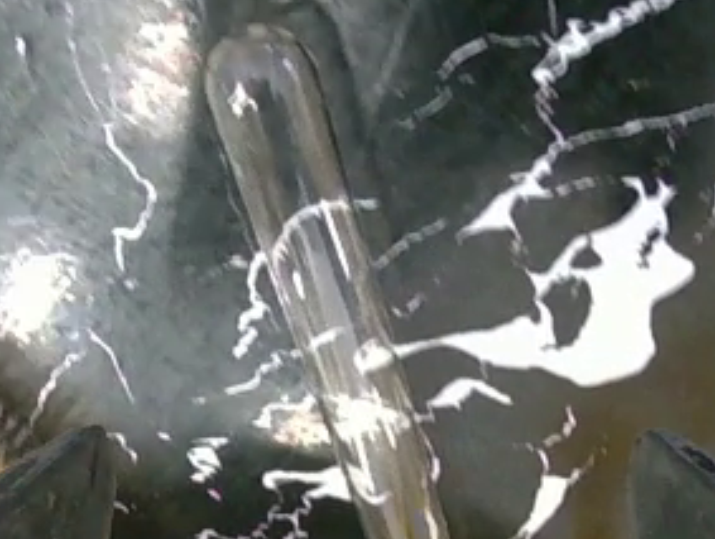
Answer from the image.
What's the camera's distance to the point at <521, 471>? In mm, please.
Roughly 181 millimetres.
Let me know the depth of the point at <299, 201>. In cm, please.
The depth is 15.0 centimetres.
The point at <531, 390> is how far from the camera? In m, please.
Estimated at 0.169 metres.
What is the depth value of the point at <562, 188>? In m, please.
Maybe 0.144 metres.
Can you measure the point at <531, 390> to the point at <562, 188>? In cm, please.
Around 4.1 centimetres, point to point.
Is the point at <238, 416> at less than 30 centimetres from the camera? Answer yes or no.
yes
